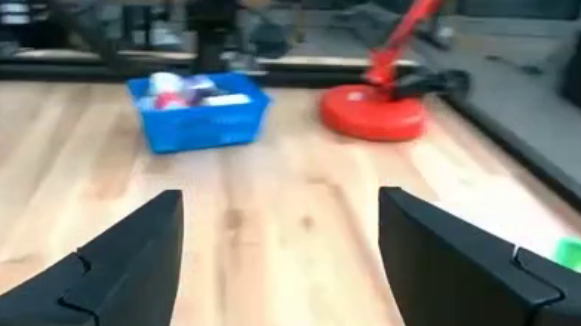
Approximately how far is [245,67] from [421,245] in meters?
0.705

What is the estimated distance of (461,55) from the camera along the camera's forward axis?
424.2 centimetres

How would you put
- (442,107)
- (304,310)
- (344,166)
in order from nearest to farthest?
(304,310), (344,166), (442,107)

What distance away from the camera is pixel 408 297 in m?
0.096

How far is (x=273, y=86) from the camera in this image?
77.3 cm

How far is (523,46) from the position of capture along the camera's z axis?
178.36 inches

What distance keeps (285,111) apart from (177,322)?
1.315 ft

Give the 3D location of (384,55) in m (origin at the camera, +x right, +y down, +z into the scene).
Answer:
(0.125, -0.145, 0.658)

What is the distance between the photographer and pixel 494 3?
4924mm

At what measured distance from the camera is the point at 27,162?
49.2 cm

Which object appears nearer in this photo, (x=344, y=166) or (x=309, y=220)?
(x=309, y=220)

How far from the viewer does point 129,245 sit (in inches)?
2.99

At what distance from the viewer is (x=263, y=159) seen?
1.812ft

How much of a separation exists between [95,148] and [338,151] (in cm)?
28.4

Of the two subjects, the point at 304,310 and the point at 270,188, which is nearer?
the point at 304,310

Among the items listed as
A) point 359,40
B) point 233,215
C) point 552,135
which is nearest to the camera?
point 233,215

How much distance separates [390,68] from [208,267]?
1.328ft

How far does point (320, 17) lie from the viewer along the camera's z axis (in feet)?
14.877

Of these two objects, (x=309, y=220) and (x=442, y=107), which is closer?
(x=309, y=220)

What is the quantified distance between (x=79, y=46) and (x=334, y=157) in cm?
52.8

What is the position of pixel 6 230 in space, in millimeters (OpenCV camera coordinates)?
(-242, 58, 393)

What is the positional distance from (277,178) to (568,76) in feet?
11.403

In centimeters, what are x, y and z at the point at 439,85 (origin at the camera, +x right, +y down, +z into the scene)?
(22.7, -12.1, 76.0)
